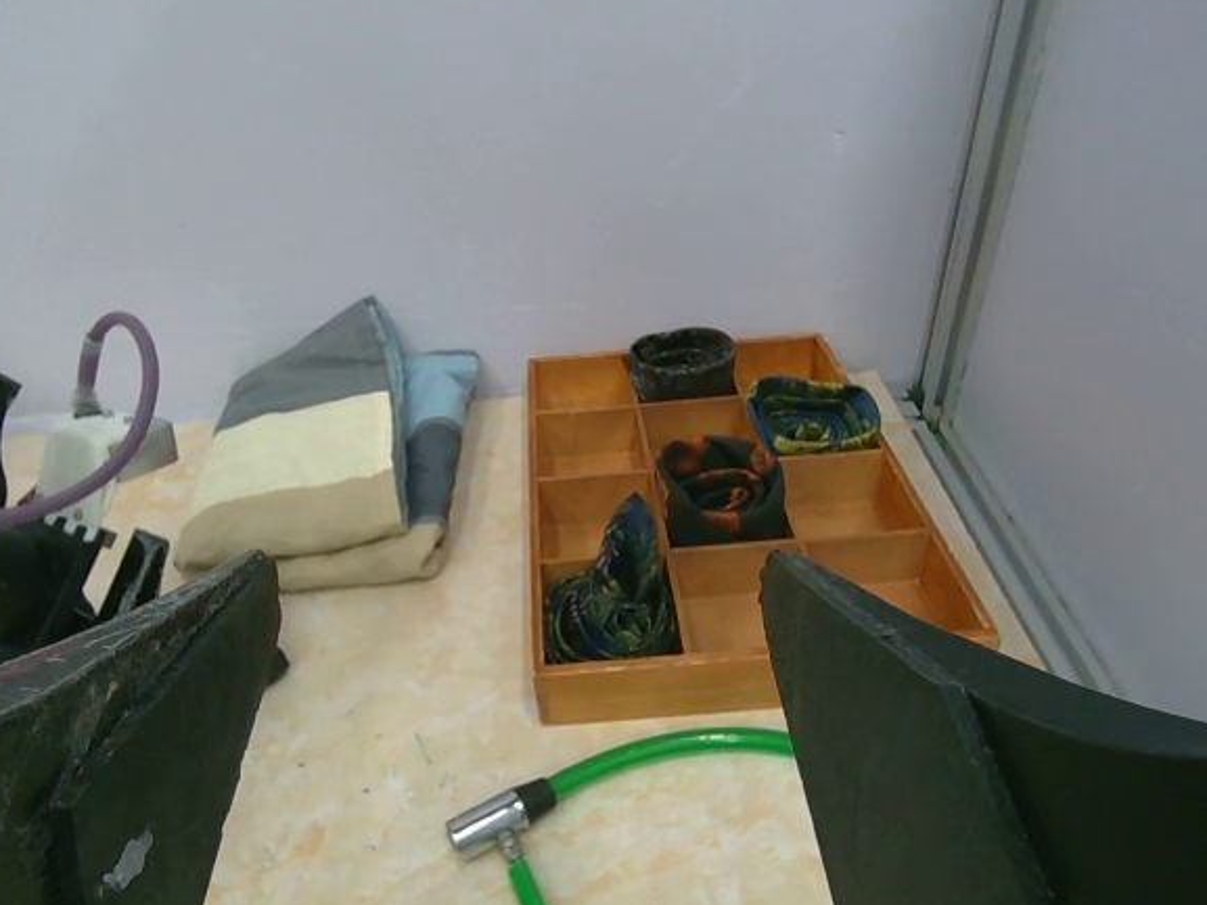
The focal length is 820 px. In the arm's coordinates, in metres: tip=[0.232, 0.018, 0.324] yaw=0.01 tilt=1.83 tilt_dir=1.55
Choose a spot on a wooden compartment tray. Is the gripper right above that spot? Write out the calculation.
Wooden compartment tray: pixel (714, 684)
Spot straight below the gripper: below the picture
Offset right in the picture ≈ 0.075 m
Offset up in the picture ≈ 0.193 m
Picture right, in the arm's axes = (cos(yaw), sin(yaw)) = (cos(0.01), sin(0.01)) = (1.000, 0.010)
Picture up, in the arm's axes = (-sin(yaw), cos(yaw)) = (-0.010, 1.000)
Move = offset right × picture right + offset up × picture up = 0.075 × (1.000, 0.010) + 0.193 × (-0.010, 1.000) = (0.073, 0.194) m
Target = tip + move = (0.232, 0.018) + (0.073, 0.194) = (0.305, 0.212) m
Distance to move = √(0.073² + 0.194²) = 0.207 m
Lined up (within 0.02 m)? 0.207 ≥ 0.02, so no
